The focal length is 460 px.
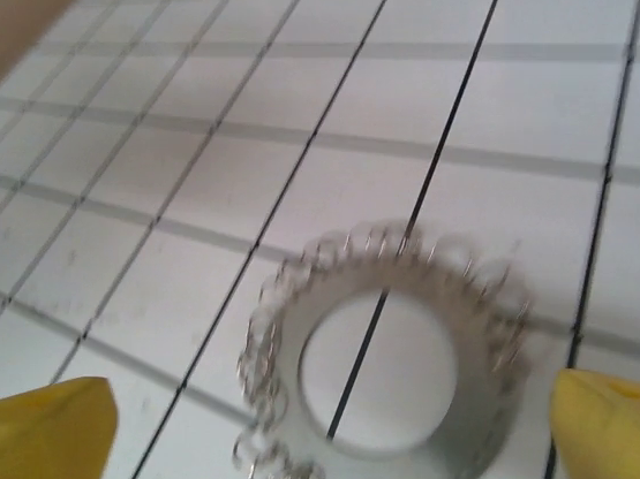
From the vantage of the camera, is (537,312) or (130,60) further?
(130,60)

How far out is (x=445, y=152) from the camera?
0.995 ft

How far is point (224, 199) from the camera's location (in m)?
0.349

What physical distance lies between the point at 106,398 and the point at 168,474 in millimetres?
194

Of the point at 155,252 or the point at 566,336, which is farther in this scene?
the point at 155,252

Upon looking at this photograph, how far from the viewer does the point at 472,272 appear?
25.6cm

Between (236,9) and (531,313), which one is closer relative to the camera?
(531,313)

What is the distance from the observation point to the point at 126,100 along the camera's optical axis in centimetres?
47.1

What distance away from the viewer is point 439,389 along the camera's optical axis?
23.0 centimetres

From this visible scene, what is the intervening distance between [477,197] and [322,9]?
27.2 cm

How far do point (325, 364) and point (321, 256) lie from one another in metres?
0.070

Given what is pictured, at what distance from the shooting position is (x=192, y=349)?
0.291m

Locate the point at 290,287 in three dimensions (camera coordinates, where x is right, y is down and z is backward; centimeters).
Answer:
(-1.9, 3.0, -29.0)

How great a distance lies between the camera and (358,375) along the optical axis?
248 millimetres

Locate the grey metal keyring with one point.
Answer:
(384, 354)

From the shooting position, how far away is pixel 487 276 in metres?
0.251

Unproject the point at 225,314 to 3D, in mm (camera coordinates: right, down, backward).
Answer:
(-61, 49, -296)

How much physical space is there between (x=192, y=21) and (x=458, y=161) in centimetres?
37.7
